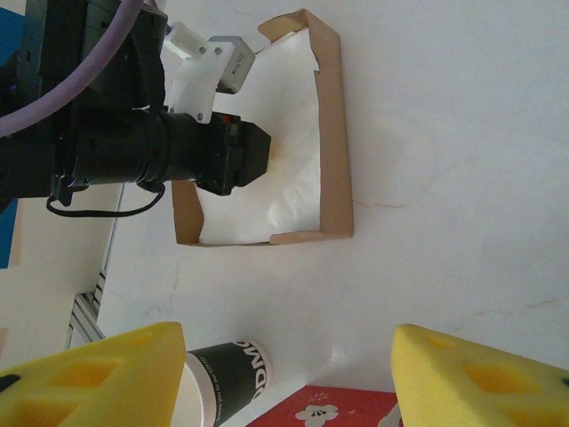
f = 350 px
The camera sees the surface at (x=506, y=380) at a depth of 6.9 centimeters.
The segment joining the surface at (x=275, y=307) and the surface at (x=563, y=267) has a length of 26.5 centimeters.
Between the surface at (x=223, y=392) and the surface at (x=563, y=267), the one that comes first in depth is the surface at (x=563, y=267).
